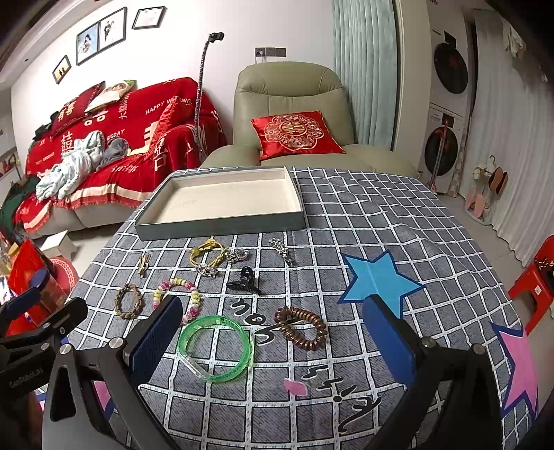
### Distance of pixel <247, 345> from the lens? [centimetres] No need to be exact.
about 19 cm

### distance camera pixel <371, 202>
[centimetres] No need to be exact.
about 40 cm

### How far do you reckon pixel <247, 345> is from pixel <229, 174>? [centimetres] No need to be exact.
about 40 cm

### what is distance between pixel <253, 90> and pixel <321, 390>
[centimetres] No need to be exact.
about 144 cm

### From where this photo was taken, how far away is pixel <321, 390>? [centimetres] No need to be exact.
about 15 cm

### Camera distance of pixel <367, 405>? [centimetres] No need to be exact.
about 13 cm

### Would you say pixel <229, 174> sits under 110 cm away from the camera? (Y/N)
Y

